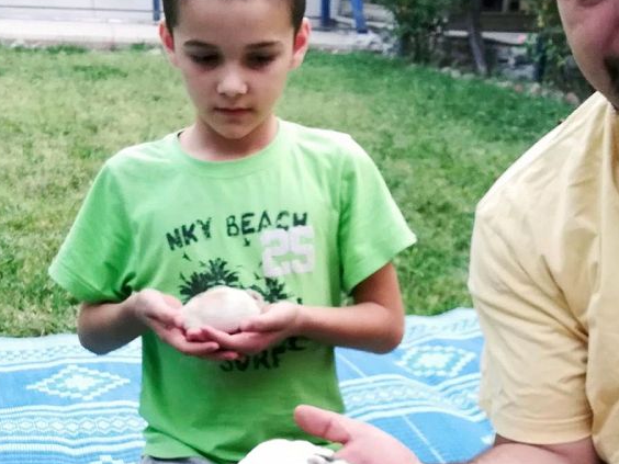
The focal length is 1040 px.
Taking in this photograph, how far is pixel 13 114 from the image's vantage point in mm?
6445

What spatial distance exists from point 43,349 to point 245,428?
61.6 inches

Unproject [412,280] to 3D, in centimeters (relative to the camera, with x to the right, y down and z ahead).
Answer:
(42, 20, 429)

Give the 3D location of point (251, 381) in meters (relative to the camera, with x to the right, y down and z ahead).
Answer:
(-0.12, 0.30, 2.12)

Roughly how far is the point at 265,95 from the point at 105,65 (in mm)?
6619

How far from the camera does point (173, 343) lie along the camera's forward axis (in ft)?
6.26

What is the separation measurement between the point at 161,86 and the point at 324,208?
5711 millimetres

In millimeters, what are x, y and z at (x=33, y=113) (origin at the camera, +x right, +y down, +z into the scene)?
(-1764, -758, 6533)

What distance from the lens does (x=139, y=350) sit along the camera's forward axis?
11.7 ft

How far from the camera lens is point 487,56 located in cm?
974

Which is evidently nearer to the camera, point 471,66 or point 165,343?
point 165,343

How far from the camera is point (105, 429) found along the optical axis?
2.99m

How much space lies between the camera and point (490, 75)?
9.37 metres

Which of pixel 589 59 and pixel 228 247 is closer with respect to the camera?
pixel 589 59

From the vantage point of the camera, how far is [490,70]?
31.3 ft

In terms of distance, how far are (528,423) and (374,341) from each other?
409mm

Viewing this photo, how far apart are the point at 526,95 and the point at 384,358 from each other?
17.0 ft

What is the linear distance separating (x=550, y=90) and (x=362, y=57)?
202 centimetres

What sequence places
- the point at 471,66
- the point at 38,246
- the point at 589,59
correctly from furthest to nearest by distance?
the point at 471,66
the point at 38,246
the point at 589,59

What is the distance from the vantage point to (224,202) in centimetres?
211

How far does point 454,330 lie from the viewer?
12.4 ft

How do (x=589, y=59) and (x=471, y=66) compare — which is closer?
(x=589, y=59)

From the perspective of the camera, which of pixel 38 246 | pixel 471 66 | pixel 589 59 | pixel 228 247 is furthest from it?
pixel 471 66
